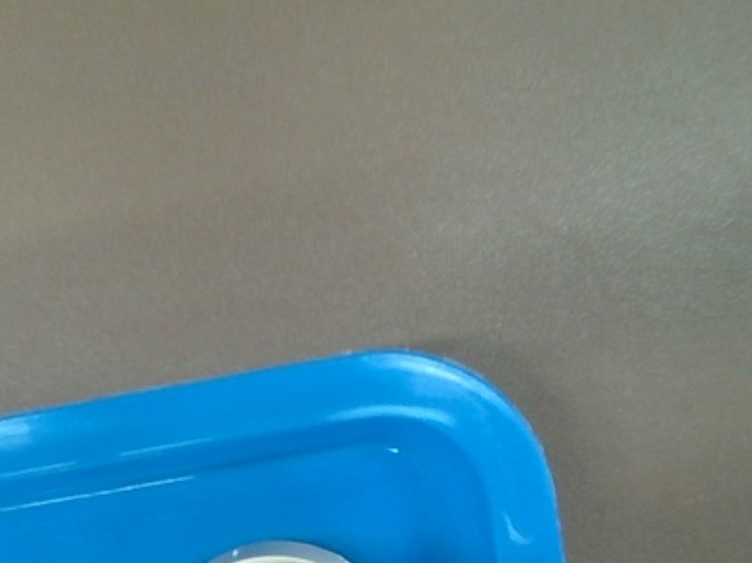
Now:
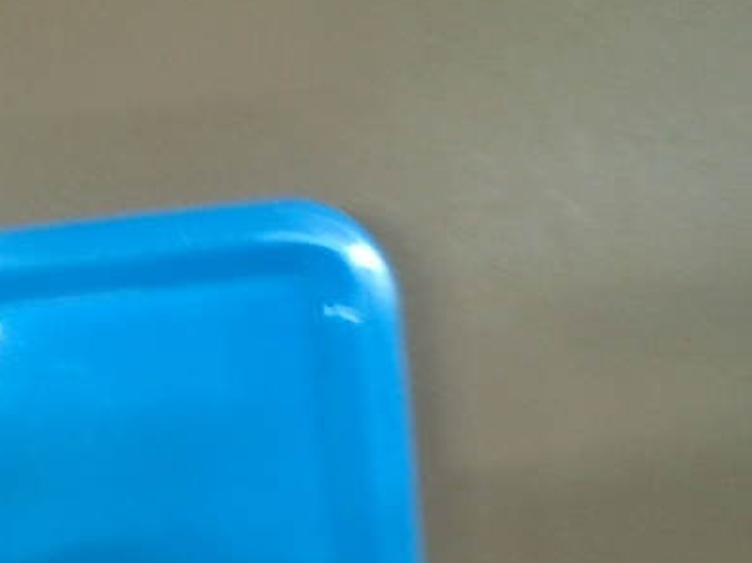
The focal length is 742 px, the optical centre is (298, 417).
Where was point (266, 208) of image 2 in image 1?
[338, 370]
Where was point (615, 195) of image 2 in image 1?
out of view
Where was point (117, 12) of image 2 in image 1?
[97, 80]
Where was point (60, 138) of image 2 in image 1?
[27, 267]
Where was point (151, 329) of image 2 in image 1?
[175, 534]
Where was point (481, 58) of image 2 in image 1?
[645, 98]
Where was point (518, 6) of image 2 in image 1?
[698, 15]
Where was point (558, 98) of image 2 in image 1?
out of view
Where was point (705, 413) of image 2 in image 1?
out of view
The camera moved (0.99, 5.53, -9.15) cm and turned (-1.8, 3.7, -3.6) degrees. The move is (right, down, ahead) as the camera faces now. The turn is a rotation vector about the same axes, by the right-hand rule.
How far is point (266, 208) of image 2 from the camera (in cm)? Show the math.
Same point in image 1: (338, 370)
Lens distortion: small
Corrected for the turn = (338, 370) rotated by (1.8, -3.7, 3.6) degrees = (294, 348)
Disparity in y = 348 - 208 = 140 px
Pixels from centre = 348 - 417 = -69 px
Depth = (focal length * move down - pixels from centre * move ahead) / disparity = (742 * 5.53 - (-69) * (-9.15)) / 140 = (4103.26 - 631.35) / 140 = 3471.91 / 140 = 24.8 cm
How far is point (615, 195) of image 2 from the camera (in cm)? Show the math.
Same point in image 1: out of view, so can't triangulate
Depth by eye ~ 28.0 cm
